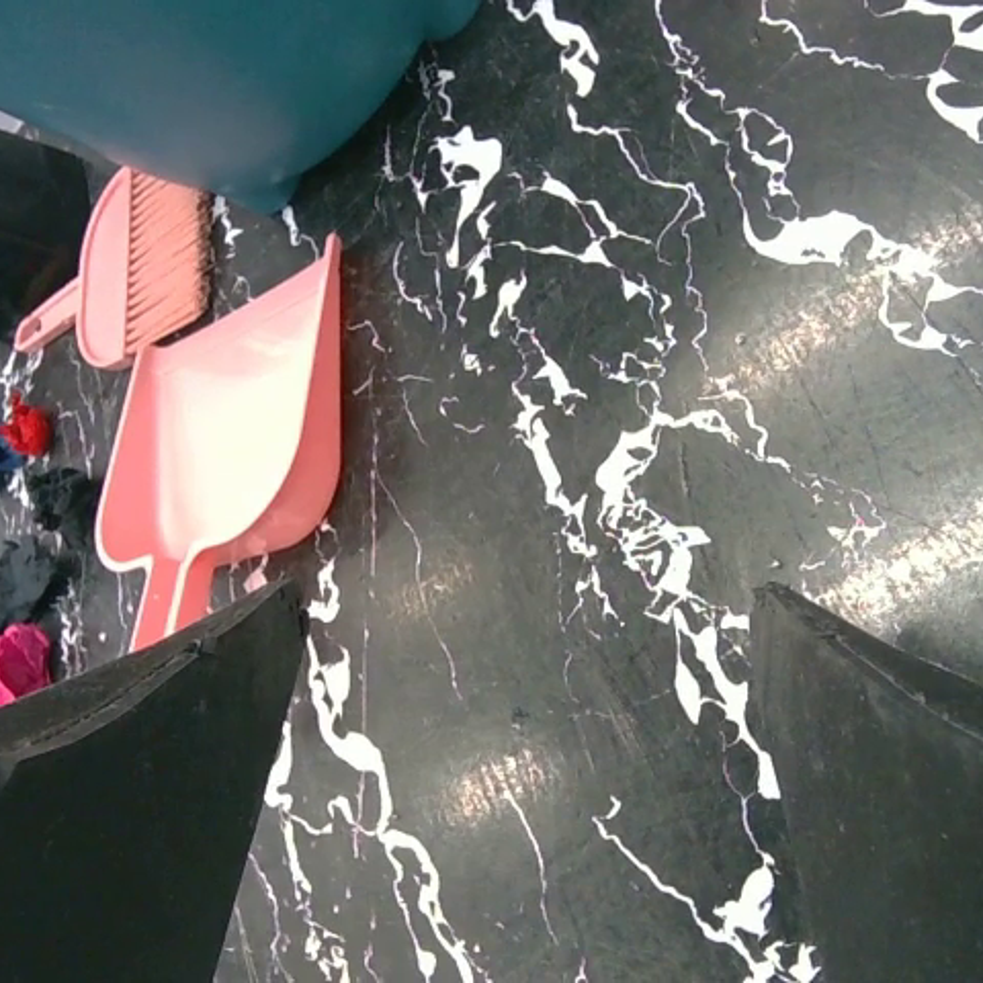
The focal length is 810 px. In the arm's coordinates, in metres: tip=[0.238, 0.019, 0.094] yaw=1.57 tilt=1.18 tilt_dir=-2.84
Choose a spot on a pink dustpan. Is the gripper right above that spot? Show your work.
Pink dustpan: at (226, 461)
Spot straight below the gripper: (706, 628)
Gap right in the picture ≈ -0.220 m
Gap up in the picture ≈ 0.079 m
Picture right, in the arm's axes = (cos(yaw), sin(yaw)) = (cos(1.57), sin(1.57)) = (0.001, 1.000)
Picture up, in the arm's axes = (-sin(yaw), cos(yaw)) = (-1.000, 0.001)
Move = gap right × picture right + gap up × picture up = -0.220 × (0.001, 1.000) + 0.079 × (-1.000, 0.001) = (-0.079, -0.220) m
Target = tip + move = (0.238, 0.019) + (-0.079, -0.220) = (0.159, -0.201) m
Distance to move = √((-0.079)² + (-0.220)²) = 0.234 m
Lined up (within 0.02 m)? 0.234 ≥ 0.02, so no
